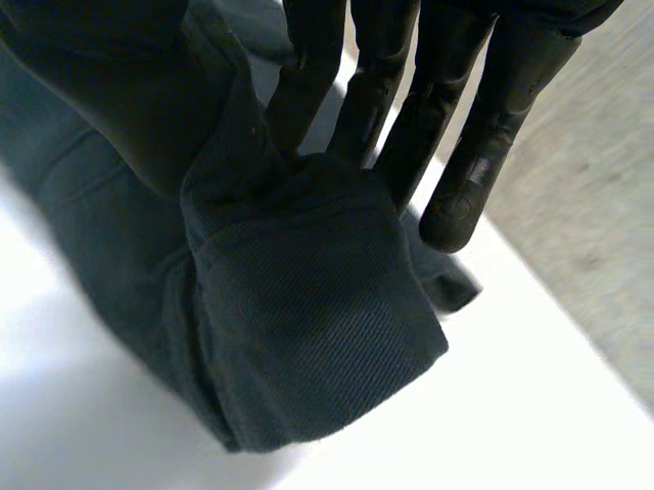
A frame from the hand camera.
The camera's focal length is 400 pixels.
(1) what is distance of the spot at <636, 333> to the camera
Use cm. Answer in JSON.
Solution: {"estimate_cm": 54.2}
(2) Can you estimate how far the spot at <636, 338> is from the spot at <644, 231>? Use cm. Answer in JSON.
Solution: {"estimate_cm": 14.6}
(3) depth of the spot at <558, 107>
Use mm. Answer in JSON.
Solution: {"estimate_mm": 593}
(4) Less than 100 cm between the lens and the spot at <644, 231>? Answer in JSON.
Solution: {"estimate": true}
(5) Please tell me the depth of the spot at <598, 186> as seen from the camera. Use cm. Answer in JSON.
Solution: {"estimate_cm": 56.5}
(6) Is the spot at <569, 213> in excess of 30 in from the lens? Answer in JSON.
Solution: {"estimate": false}
